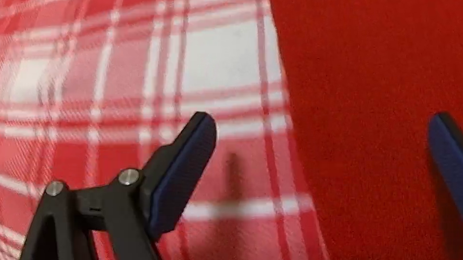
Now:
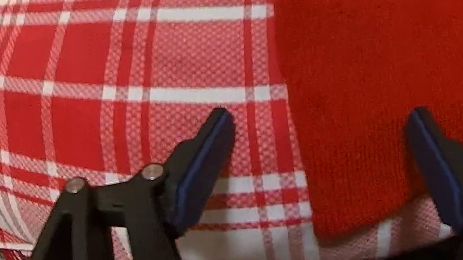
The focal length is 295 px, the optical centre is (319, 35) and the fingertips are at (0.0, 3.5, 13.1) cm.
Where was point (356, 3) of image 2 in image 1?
[377, 98]
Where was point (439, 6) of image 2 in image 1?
out of view
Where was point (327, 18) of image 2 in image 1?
[347, 119]
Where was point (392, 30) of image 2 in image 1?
[417, 122]
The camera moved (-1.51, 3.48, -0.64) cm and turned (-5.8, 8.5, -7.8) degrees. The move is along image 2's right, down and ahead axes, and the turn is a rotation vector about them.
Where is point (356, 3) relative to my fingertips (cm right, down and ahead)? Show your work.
Same point in image 1: (377, 98)
Lens distortion: small
With the camera's turn undone = (377, 98) rotated by (5.8, -8.5, 7.8) degrees = (325, 71)
Parallax in y = 71 − 3 = 68 px
Pixels from centre = 71 − 35 = 36 px
Depth = (focal length × move down − pixels from centre × move ahead) ÷ parallax = (295 × 3.48 − 36 × (-0.64)) ÷ 68 = (1026.6 − (-23.04)) ÷ 68 = 1049.64 ÷ 68 = 15.4 cm
Right of the camera = (x − centre x) × depth ÷ focal length = (356 − 319) × 15.4 ÷ 295 = 1.9 cm
Down from the camera = (y − centre y) × depth ÷ focal length = (3 − 35) × 15.4 ÷ 295 = -1.7 cm
Offset = (right, down, depth) − fingertips = (1.9, -1.7, 15.4) − (0.0, 3.5, 13.1) = (1.9, -5.2, 2.3) cm
Between the fingers? no
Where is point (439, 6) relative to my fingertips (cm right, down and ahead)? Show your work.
Same point in image 1: out of view, so can't triangulate
Depth ≈ 15.6 cm
Right of the camera ≈ 6.8 cm
Down from the camera ≈ -1.6 cm
Offset = (right, down, depth) − fingertips = (6.8, -1.6, 15.6) − (0.0, 3.5, 13.1) = (6.8, -5.1, 2.5) cm
Between the fingers? no
